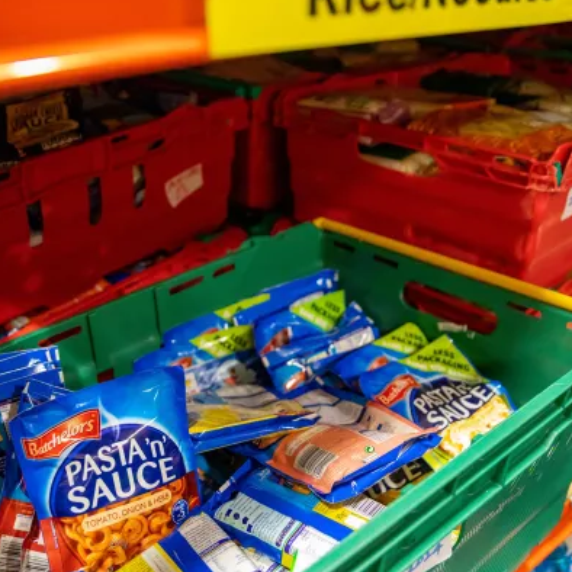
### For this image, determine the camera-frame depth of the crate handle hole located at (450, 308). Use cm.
101.7 centimeters

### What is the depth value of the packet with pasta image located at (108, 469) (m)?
0.699 meters

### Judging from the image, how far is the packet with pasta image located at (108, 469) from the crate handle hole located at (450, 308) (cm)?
46.0 centimeters

